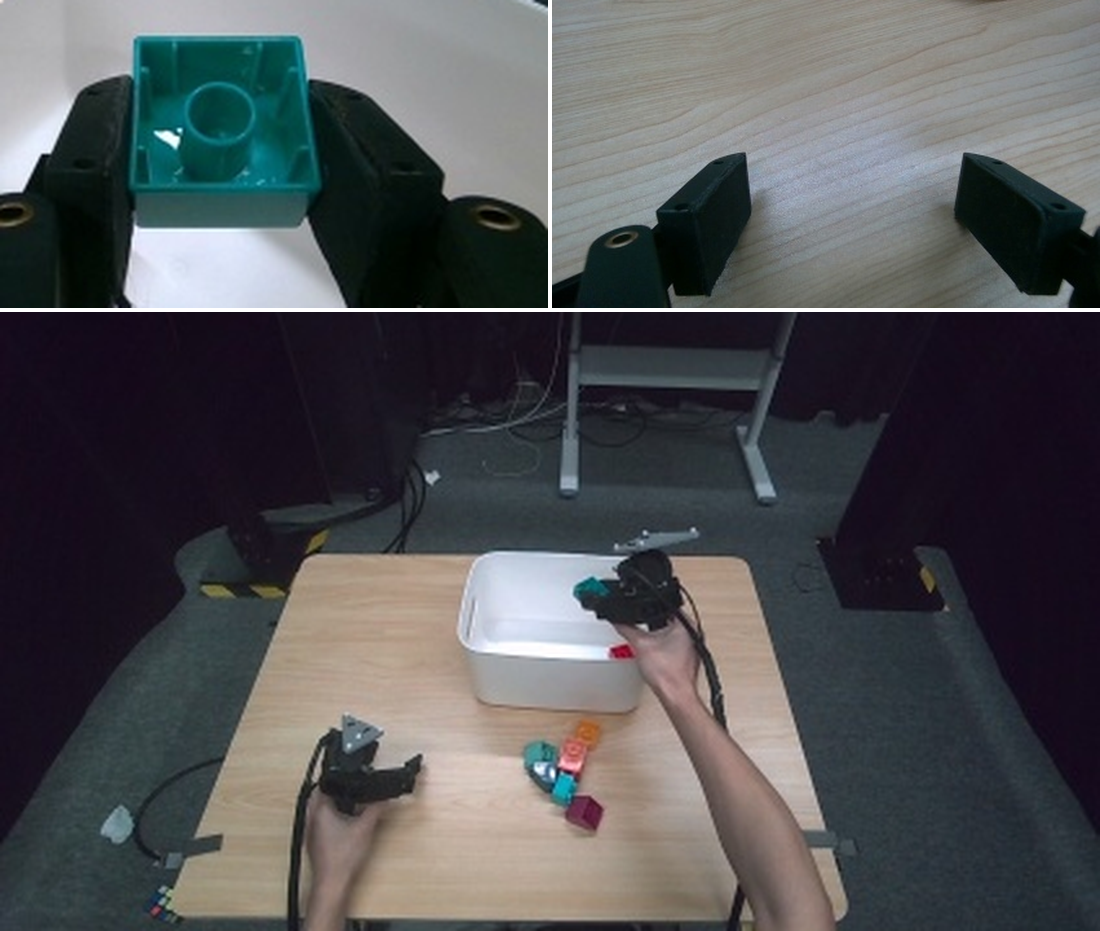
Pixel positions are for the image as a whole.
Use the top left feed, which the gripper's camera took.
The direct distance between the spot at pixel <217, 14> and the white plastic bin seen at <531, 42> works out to 0.129 m.
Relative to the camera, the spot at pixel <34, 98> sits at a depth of 0.289 m.
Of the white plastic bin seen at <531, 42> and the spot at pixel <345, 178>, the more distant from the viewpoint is the white plastic bin seen at <531, 42>.
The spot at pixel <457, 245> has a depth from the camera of 0.070 m.
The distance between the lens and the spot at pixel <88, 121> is 0.083 m.
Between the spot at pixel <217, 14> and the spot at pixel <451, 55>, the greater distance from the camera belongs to the spot at pixel <217, 14>.
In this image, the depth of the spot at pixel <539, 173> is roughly 0.199 m.
